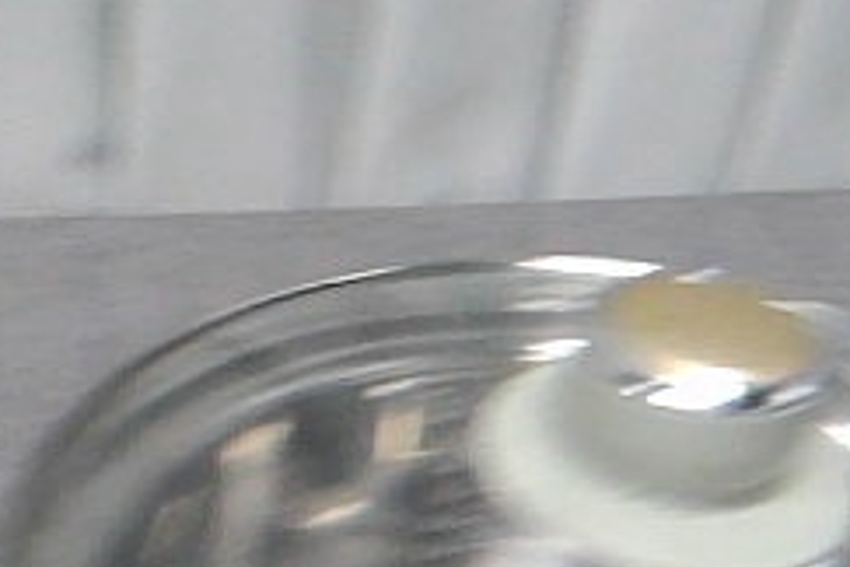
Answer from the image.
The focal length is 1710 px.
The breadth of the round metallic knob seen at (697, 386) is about 3.9 centimetres.
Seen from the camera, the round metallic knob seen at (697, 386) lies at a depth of 28.4 centimetres.
